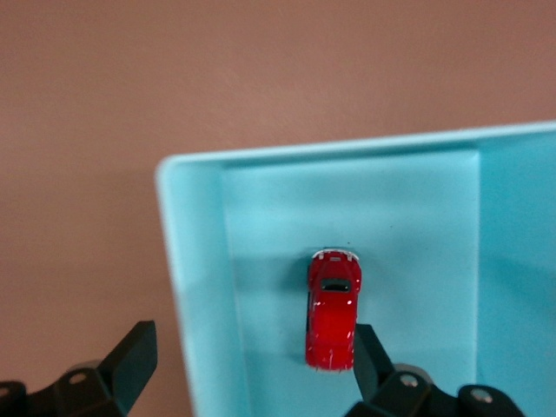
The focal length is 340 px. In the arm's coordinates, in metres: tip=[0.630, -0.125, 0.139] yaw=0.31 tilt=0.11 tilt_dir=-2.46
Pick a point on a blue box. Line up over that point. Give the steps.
Blue box: at (445, 215)
Going straight down, the gripper lands at: (282, 251)
Gap right in the picture ≈ 0.140 m
Gap up in the picture ≈ 0.034 m
Picture right, in the arm's axes = (cos(yaw), sin(yaw)) = (cos(0.31), sin(0.31)) = (0.952, 0.305)
Picture up, in the arm's axes = (-sin(yaw), cos(yaw)) = (-0.305, 0.952)
Move = gap right × picture right + gap up × picture up = 0.140 × (0.952, 0.305) + 0.034 × (-0.305, 0.952) = (0.123, 0.075) m
New position = tip + move = (0.630, -0.125) + (0.123, 0.075) = (0.753, -0.050) m
Distance to move = √(0.123² + 0.075²) = 0.144 m
Lined up before the move (within 0.02 m)? 0.144 ≥ 0.02, so no
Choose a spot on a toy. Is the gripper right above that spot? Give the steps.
Toy: at (334, 269)
Going straight down, the gripper lands at: (282, 251)
Gap right in the picture ≈ 0.045 m
Gap up in the picture ≈ -0.007 m
Picture right, in the arm's axes = (cos(yaw), sin(yaw)) = (cos(0.31), sin(0.31)) = (0.952, 0.305)
Picture up, in the arm's axes = (-sin(yaw), cos(yaw)) = (-0.305, 0.952)
Move = gap right × picture right + gap up × picture up = 0.045 × (0.952, 0.305) + (-0.007) × (-0.305, 0.952) = (0.045, 0.007) m
New position = tip + move = (0.630, -0.125) + (0.045, 0.007) = (0.675, -0.118) m
Distance to move = √(0.045² + 0.007²) = 0.046 m
Lined up (within 0.02 m)? 0.046 ≥ 0.02, so no
